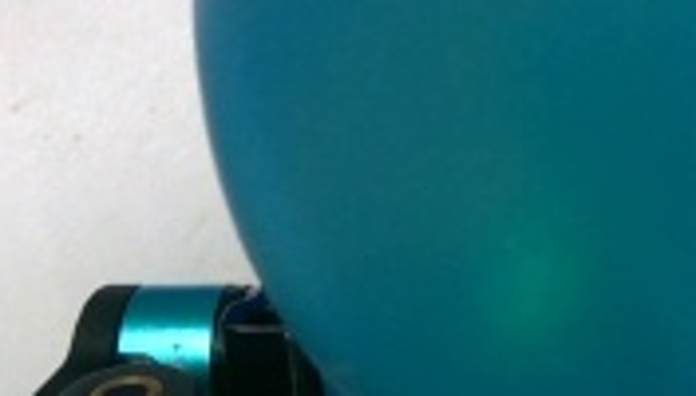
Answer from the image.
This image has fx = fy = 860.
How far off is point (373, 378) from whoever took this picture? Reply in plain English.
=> Maybe 54 mm.
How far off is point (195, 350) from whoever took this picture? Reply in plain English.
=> Maybe 85 mm.
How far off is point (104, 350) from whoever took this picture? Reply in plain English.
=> Maybe 86 mm.
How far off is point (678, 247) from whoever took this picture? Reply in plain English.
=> Maybe 45 mm.
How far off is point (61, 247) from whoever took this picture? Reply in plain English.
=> Maybe 222 mm.
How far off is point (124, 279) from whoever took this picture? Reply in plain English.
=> Maybe 218 mm.
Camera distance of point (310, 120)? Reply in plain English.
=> It's roughly 51 mm from the lens.
